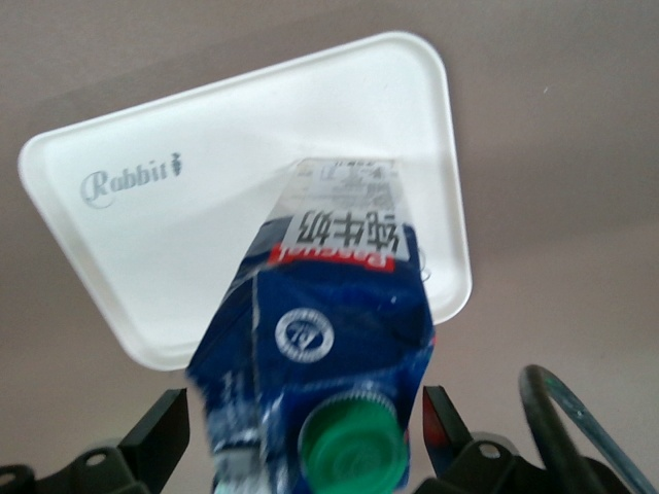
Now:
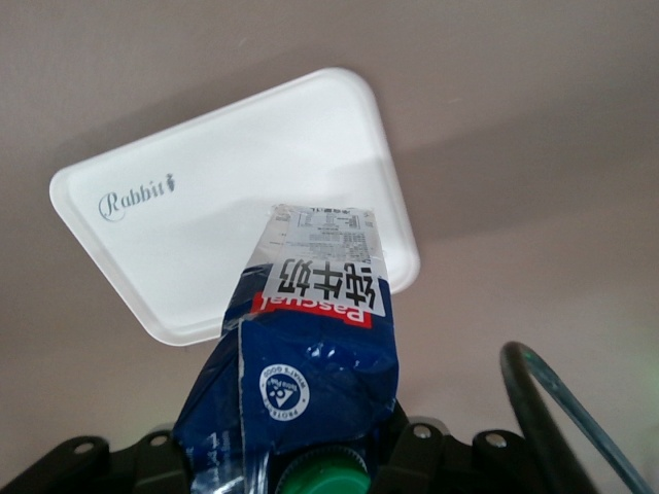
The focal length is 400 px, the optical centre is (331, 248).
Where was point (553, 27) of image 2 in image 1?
out of view
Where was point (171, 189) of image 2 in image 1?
[176, 173]
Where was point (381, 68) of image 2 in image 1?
[459, 40]
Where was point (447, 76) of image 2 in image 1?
[538, 57]
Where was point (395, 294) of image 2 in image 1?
[436, 325]
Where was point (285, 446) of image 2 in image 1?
moved
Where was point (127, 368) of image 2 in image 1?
[95, 394]
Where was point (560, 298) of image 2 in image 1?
[631, 344]
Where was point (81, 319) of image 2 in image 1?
[44, 329]
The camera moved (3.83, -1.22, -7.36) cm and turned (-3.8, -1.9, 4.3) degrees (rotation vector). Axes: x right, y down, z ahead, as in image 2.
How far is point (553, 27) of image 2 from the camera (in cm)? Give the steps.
Match in image 1: out of view, so can't triangulate
Depth: about 29.1 cm
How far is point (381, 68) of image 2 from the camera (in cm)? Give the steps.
Match in image 1: (459, 40)
Lens distortion: small
With the camera's turn undone = (459, 40) rotated by (3.8, 1.9, -4.3) degrees = (461, -8)
Shift in x = 461 - 381 = 80 px
Pixels from centre = 461 - 331 = 130 px
Depth = (focal length * move right - pixels from centre * move ahead) / shift = (400 * 3.83 - 130 * (-7.36)) / 80 = (1532 - (-956.8)) / 80 = 2488.8 / 80 = 31.1 cm
